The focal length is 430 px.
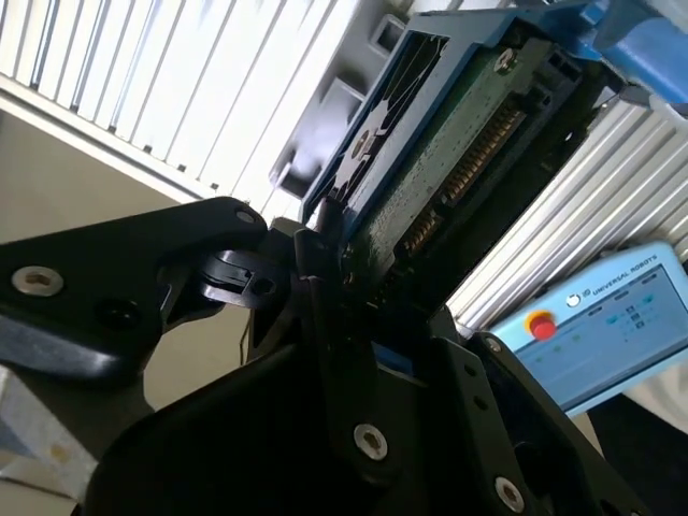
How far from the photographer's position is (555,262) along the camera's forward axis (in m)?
0.530

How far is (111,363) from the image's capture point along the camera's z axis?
6.4cm

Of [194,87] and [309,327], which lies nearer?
[309,327]

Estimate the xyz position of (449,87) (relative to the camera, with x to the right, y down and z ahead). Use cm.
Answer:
(2.9, -4.5, 11.3)

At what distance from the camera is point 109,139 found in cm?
46.6

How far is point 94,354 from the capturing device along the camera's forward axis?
0.063 m

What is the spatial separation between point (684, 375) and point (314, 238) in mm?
950

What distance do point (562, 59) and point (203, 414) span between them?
0.312ft

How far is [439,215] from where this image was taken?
0.102m

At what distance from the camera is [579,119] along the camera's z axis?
8.9cm

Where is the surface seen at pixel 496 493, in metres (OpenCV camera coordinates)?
(0.024, 0.038, 0.067)

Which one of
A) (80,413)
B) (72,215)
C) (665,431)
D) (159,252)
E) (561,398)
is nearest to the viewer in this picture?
(80,413)

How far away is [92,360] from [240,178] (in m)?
0.446

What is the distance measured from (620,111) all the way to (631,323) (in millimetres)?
280

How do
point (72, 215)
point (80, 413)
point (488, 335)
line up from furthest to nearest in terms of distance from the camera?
point (72, 215) → point (488, 335) → point (80, 413)

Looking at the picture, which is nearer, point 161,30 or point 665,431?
point 161,30

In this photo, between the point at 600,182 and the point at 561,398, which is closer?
the point at 600,182

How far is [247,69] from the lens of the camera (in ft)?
1.405

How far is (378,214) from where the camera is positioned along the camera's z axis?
12.2cm

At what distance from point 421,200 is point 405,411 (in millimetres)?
49

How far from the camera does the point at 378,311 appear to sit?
110 millimetres

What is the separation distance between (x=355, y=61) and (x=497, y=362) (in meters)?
0.376

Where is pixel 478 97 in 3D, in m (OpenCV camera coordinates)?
(0.032, -0.037, 0.100)
